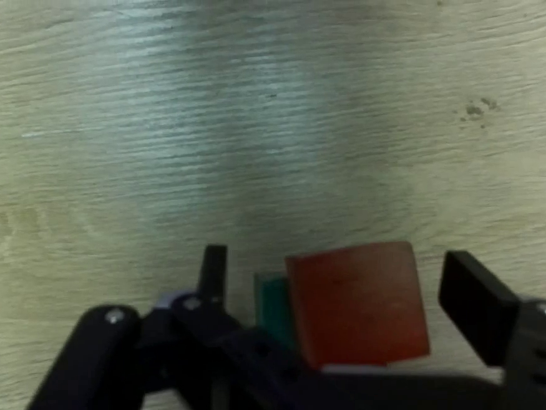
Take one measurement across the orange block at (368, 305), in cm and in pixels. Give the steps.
True span ≈ 5.2 cm
Opposite edges: (294, 318), (421, 297)
Apparent span = √((421 - 294)² + (318 - 297)²) = 129 px
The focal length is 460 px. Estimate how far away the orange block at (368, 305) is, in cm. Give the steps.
Distance from the camera = focal length · true span / apparent span = 460 · 5.2 / 129 = 18.5 cm
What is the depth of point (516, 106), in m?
0.25
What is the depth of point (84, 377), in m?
0.09
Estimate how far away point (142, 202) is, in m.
0.24
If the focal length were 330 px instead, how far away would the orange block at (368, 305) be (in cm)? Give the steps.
Distance from the camera = focal length · true span / apparent span = 330 · 5.2 / 129 = 13.3 cm
